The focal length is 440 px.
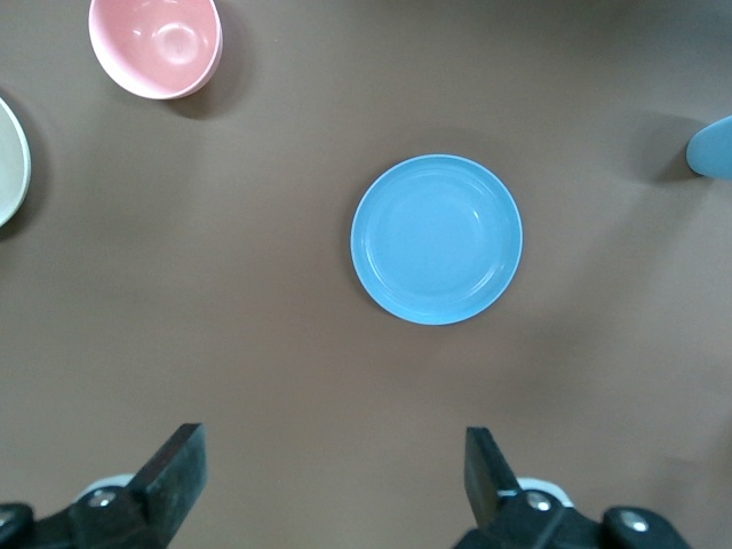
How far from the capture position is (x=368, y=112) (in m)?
0.515

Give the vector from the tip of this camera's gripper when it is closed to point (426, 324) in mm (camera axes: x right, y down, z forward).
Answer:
(82, 0, 392)

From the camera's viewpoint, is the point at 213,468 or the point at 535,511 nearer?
the point at 535,511

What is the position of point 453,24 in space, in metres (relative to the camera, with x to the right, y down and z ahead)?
(0.096, -0.285, 0.496)

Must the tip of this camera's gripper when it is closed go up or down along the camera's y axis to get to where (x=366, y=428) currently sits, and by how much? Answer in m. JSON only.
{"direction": "down", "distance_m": 0.140}

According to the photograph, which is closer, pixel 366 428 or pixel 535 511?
pixel 535 511

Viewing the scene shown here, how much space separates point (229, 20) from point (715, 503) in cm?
86.9

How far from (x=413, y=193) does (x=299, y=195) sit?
0.449ft

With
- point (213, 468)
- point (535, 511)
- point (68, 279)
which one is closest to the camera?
point (535, 511)

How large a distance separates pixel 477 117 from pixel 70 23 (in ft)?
1.581

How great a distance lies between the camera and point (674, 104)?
505mm

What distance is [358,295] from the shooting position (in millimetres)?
552

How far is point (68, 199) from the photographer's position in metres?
0.539

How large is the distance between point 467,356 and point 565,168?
25.6cm

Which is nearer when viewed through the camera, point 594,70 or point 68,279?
point 594,70

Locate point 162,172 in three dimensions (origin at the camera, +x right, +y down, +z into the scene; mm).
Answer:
(-248, -126, 531)

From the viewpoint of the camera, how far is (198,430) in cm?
14.6

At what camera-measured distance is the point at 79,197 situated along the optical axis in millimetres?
538

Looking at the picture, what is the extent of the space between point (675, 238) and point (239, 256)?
531mm

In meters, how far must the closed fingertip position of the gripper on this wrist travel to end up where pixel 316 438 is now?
0.454

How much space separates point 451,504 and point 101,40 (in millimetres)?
698

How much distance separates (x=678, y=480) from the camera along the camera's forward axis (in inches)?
23.01

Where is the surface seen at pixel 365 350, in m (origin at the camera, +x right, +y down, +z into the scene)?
(-0.004, 0.094, 0.563)

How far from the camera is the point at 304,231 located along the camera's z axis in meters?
0.540

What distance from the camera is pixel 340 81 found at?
509 mm

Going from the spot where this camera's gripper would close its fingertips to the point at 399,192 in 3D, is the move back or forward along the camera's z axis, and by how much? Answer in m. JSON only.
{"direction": "forward", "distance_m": 0.359}

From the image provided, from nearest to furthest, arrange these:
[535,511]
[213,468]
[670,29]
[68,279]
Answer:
[535,511], [670,29], [68,279], [213,468]
